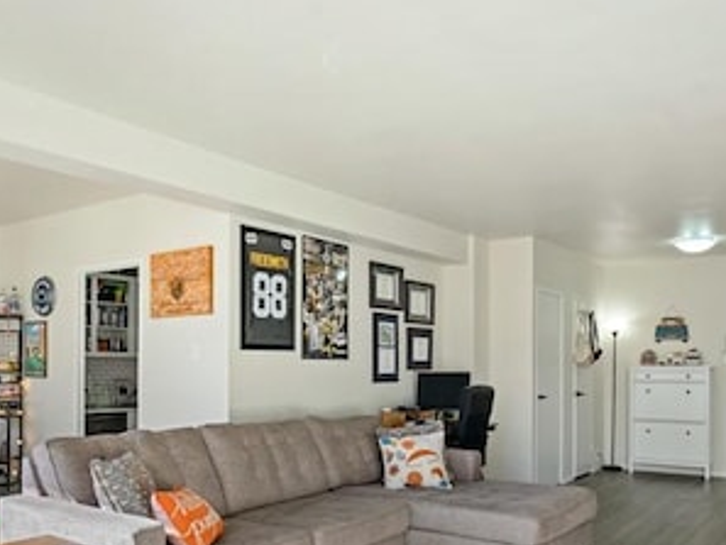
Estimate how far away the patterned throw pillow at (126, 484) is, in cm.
312.1
